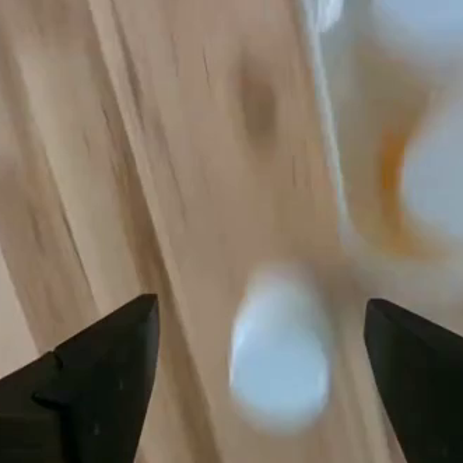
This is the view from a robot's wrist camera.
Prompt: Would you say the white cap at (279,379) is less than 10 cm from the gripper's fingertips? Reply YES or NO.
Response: YES

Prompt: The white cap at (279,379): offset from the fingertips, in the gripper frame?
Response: right 0.7 cm; down 4.4 cm; forward 3.7 cm

